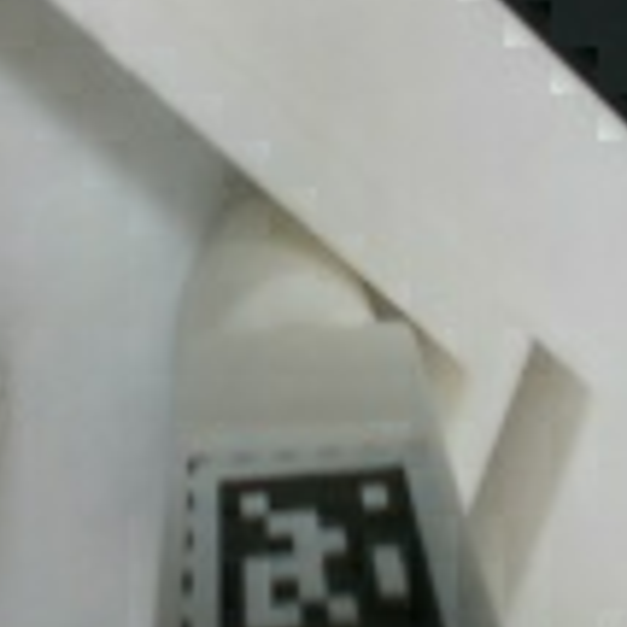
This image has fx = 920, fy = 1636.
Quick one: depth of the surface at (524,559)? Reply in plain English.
Looks like 139 mm.

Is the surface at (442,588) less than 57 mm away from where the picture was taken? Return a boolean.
False

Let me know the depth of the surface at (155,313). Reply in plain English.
It's 153 mm away.

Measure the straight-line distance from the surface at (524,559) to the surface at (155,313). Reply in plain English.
It's about 63 mm.

